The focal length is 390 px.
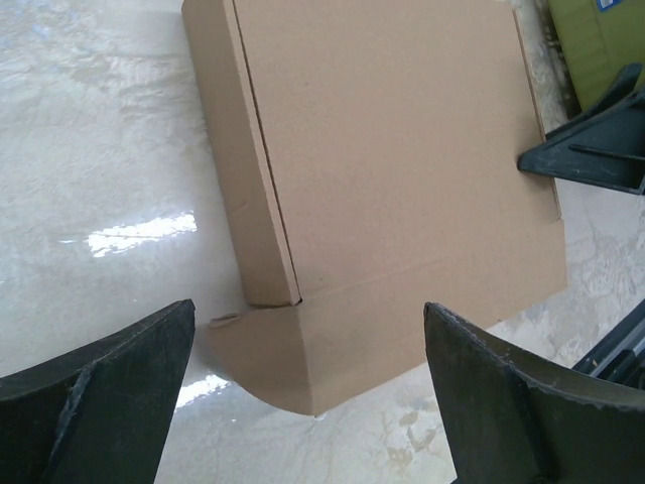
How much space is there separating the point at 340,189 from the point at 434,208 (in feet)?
0.236

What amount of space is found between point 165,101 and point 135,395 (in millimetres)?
178

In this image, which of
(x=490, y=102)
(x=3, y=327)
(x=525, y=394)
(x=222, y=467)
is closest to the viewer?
(x=525, y=394)

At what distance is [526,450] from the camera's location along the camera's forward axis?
0.073m

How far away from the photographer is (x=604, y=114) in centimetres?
27.4

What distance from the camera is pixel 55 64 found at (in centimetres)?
19.7

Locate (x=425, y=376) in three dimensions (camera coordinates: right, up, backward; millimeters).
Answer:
(75, -102, -305)

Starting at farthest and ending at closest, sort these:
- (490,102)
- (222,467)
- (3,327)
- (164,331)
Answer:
(490,102) → (222,467) → (3,327) → (164,331)

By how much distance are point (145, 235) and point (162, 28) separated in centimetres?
12.3

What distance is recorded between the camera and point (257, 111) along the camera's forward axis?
18.9 centimetres

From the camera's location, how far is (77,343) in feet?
0.615

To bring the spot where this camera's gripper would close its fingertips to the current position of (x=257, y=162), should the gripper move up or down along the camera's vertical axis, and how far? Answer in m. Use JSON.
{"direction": "up", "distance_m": 0.064}

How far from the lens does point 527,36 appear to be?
456mm

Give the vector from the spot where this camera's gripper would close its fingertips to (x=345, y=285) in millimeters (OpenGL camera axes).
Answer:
(17, 3, -56)

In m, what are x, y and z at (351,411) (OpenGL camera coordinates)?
(0.015, -0.112, -0.264)

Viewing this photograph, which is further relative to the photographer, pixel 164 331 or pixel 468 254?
pixel 468 254

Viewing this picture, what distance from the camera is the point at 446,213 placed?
252 millimetres

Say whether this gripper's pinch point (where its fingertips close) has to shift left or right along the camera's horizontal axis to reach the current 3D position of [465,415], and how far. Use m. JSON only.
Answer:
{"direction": "right", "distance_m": 0.045}

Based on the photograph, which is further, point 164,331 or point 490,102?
point 490,102

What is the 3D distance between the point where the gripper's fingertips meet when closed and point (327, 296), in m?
0.050

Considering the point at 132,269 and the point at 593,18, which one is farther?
the point at 593,18

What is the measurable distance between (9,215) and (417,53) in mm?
245

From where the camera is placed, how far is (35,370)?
83 millimetres

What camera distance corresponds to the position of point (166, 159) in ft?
0.723

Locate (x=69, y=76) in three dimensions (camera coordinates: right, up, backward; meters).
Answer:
(-0.134, 0.087, -0.199)

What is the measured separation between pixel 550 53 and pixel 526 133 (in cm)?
24.8

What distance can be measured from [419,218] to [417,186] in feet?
0.065
